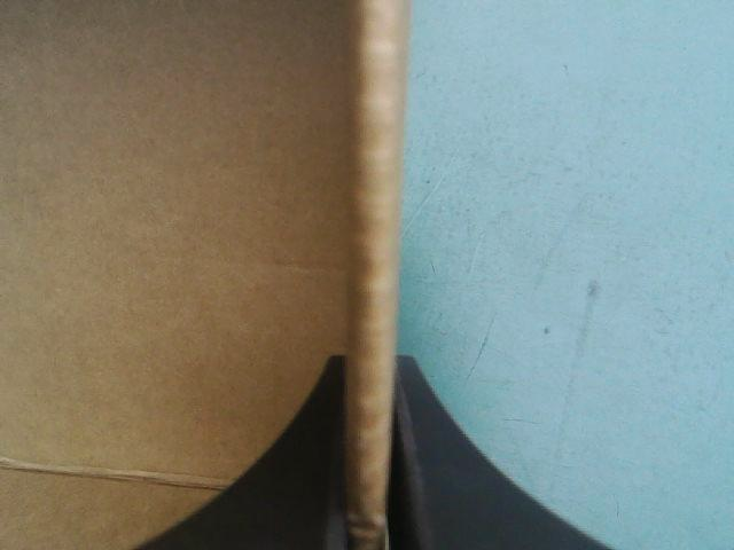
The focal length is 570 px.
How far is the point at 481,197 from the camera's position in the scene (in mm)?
358

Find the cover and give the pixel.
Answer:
(374, 229)

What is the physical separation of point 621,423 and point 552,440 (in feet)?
0.132

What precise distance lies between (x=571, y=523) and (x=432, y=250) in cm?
17.2

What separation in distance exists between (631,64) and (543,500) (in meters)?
0.273

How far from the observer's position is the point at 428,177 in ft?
1.189

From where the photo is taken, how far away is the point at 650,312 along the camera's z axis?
1.106 ft

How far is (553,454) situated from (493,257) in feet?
0.388

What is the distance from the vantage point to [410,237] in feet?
1.167

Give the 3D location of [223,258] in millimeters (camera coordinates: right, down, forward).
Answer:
(-42, 3, 169)

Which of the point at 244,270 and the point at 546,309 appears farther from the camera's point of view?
the point at 546,309

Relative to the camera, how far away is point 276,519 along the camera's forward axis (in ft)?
0.211

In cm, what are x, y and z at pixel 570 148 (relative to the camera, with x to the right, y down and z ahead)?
(13.0, -6.3, 36.0)

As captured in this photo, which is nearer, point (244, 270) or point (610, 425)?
point (244, 270)

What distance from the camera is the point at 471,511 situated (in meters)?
0.067

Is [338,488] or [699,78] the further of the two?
[699,78]

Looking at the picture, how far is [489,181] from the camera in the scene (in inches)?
14.15

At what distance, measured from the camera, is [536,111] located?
0.366m
